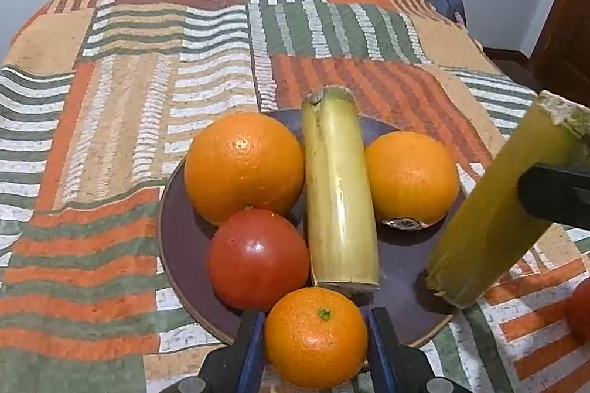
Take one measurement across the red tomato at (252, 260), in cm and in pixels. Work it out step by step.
True size ≈ 4.8 cm
Edge pixels: (213, 287), (296, 231)
Size in the image = √((296 − 213)² + (287 − 231)²) = 100 px
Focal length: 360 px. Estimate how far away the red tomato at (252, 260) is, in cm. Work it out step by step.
Depth = focal length × true size / size in the image = 360 × 4.8 / 100 = 17.3 cm
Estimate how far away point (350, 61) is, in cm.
36.4
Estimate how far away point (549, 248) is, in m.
0.24
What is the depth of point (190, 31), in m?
0.35
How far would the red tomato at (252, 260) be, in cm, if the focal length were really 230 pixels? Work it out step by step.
Depth = focal length × true size / size in the image = 230 × 4.8 / 100 = 11.0 cm
